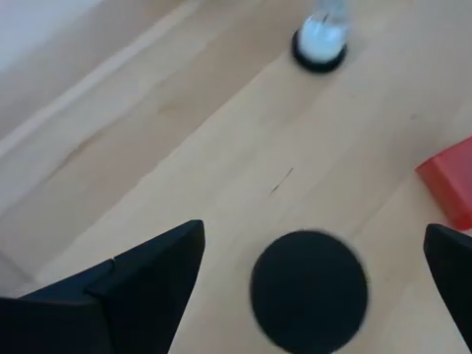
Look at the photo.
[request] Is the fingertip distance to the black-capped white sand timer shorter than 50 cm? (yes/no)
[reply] yes
